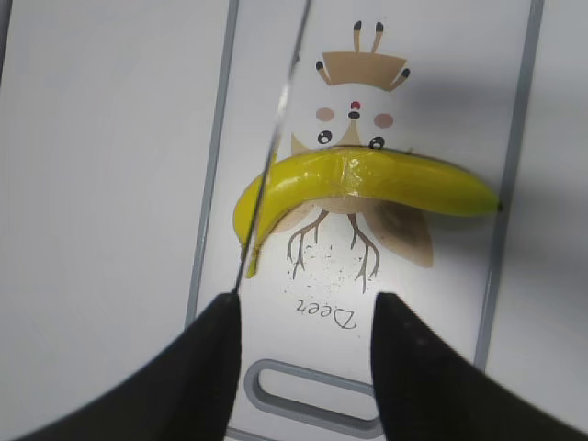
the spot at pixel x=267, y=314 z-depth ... 348 millimetres.
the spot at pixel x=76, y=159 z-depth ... 392 millimetres.
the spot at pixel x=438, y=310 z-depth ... 317 millimetres.
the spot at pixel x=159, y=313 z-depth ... 378 millimetres.
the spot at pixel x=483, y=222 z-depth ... 308 millimetres.
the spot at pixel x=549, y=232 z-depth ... 303 millimetres.
